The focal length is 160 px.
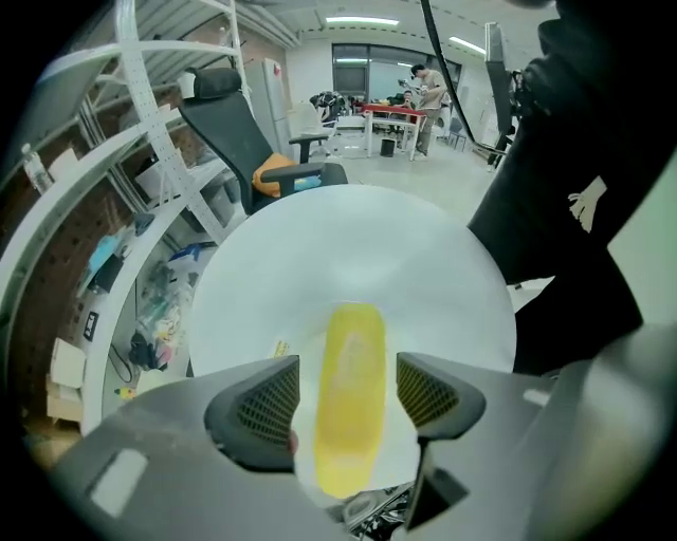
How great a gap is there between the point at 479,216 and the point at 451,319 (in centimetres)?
22.2

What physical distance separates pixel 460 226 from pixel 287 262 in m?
0.342

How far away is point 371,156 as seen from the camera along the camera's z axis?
2.025 metres

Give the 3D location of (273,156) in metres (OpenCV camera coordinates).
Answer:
(-0.405, -0.685, 0.757)

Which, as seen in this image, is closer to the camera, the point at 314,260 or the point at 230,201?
the point at 314,260

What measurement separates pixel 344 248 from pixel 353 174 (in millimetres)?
1821

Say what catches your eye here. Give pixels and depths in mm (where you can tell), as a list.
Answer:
- round white plate (349, 244): 278 mm
- black office chair (235, 122)
- yellow corn cob (349, 428)

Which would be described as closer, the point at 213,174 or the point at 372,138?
the point at 213,174

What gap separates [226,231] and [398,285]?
1233 millimetres

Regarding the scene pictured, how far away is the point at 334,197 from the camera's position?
331mm

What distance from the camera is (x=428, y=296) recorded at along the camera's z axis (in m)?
0.229

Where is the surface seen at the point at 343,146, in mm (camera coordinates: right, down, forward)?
(-6, -2163, 2253)

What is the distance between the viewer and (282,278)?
9.63 inches

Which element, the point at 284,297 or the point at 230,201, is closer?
the point at 284,297

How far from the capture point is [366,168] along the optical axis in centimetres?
180.1

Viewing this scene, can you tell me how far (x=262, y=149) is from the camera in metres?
0.694

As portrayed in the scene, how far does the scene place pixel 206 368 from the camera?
152 millimetres

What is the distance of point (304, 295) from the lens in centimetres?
24.3
